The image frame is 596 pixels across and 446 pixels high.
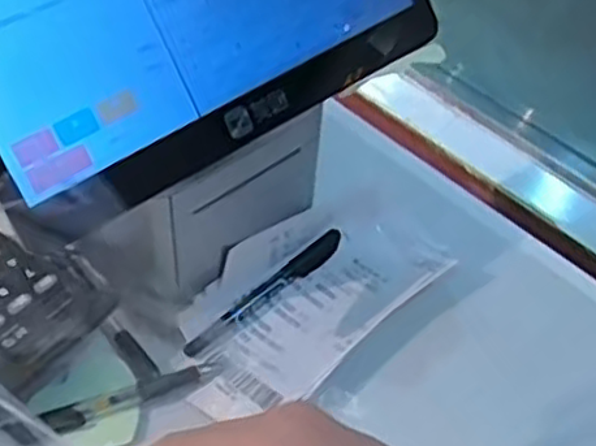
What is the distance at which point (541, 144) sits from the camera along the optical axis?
1.76 m

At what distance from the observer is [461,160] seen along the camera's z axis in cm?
175.3

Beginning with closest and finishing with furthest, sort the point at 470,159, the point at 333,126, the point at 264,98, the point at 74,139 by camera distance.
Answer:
the point at 74,139 < the point at 264,98 < the point at 333,126 < the point at 470,159

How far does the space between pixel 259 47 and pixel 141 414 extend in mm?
228

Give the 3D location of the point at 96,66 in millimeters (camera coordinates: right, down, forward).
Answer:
(-96, -74, 401)

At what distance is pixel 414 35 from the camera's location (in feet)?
1.69

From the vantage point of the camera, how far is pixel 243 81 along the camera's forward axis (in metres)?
0.45

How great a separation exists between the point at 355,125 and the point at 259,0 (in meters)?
0.26

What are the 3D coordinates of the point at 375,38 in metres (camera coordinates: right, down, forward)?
(0.046, -0.109, 0.510)

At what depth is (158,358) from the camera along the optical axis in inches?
20.84

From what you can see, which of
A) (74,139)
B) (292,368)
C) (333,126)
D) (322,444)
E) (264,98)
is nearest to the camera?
(322,444)

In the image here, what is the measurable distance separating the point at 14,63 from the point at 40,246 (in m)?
0.19

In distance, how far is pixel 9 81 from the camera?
0.38 m

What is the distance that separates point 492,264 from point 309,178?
153mm

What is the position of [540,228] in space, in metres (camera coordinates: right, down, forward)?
(0.478, 0.012, 1.678)

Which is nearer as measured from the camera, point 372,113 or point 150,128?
point 150,128

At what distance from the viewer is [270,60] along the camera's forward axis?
1.494 ft

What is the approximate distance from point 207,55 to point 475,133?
1.37 metres

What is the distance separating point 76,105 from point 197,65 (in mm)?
71

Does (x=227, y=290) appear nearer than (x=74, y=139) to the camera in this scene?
No

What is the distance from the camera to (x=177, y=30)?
1.406 feet

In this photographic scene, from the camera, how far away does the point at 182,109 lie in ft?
1.40

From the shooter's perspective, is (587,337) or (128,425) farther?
(587,337)
